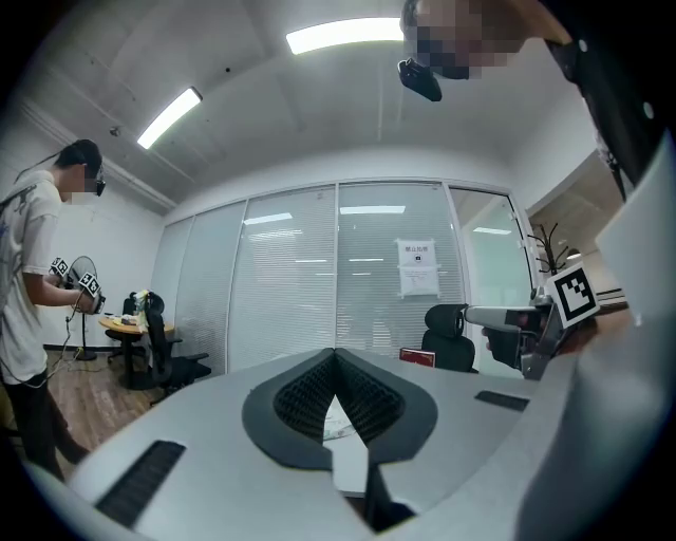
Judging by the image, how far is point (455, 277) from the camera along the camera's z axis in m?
1.163

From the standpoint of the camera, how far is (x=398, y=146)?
5.029 feet

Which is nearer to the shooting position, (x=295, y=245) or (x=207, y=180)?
(x=295, y=245)

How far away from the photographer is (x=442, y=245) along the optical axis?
1.238 metres

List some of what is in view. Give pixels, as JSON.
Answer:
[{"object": "pack", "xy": [336, 427]}]

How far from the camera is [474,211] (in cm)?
127.7

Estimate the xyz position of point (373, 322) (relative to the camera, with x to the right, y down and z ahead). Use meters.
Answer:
(0.293, 0.406, 1.200)

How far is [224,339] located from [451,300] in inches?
85.35

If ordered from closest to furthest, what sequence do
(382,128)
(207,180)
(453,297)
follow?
1. (453,297)
2. (382,128)
3. (207,180)

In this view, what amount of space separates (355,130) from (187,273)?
293.6 cm

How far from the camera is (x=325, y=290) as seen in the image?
1319 mm

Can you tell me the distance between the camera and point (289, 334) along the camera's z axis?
1288mm

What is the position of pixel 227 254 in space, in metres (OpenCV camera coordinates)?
(-1.224, -0.192, 1.600)

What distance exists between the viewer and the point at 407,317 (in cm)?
116.5

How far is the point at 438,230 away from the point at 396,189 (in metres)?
0.574

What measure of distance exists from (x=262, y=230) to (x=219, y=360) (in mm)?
1482

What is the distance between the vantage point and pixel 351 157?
1592 mm

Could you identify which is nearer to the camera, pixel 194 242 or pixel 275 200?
pixel 275 200
